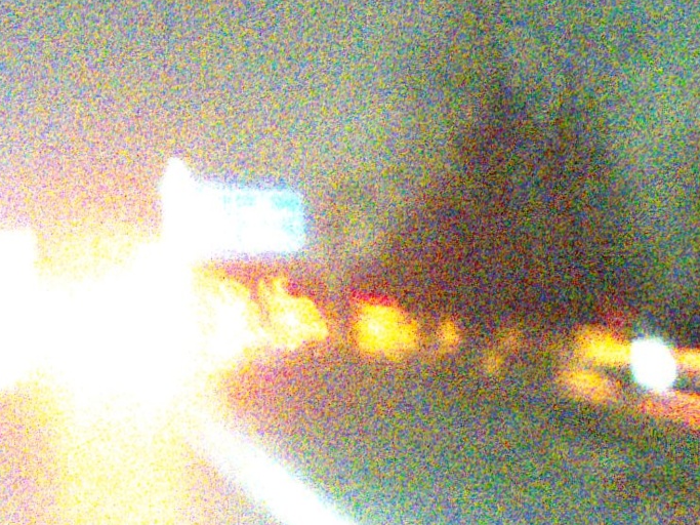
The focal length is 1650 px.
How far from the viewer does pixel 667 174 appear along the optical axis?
31.9 meters

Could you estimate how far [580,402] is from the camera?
25.5 meters

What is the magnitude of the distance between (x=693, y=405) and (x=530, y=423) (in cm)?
536

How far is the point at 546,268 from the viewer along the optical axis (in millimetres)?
45984

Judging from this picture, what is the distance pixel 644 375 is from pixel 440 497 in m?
5.75

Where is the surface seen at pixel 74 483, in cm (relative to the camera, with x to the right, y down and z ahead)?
(-241, 185, 1433)

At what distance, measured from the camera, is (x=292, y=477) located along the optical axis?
15254 mm

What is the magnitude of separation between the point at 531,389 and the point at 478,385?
5639 millimetres

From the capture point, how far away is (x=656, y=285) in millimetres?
29515

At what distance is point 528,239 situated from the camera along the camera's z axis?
46.0 meters

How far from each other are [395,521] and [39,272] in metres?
46.4

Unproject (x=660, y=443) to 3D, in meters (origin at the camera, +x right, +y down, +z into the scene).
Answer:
(3.50, 1.97, 19.41)

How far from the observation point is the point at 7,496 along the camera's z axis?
13181 mm

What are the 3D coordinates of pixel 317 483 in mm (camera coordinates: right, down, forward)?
(-292, 1883, 14832)

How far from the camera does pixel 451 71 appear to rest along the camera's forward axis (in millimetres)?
46915

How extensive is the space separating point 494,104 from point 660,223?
45.9 feet

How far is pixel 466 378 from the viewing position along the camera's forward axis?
33.0 metres

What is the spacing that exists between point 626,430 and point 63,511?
32.5ft
